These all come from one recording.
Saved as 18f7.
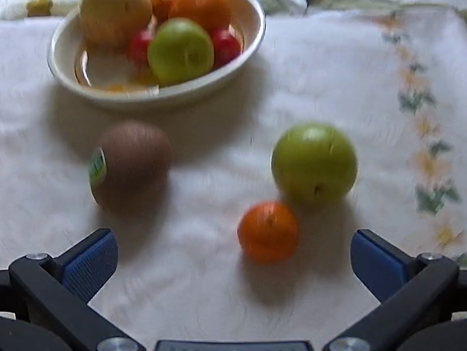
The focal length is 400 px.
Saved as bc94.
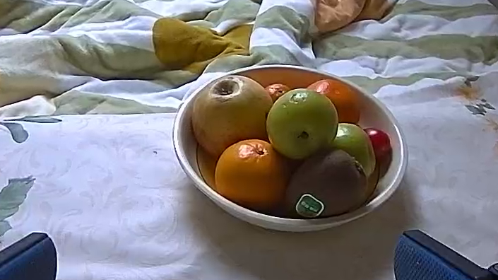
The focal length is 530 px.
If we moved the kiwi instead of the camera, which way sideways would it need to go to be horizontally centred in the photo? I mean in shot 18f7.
Right.
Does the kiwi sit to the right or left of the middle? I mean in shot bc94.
Right.
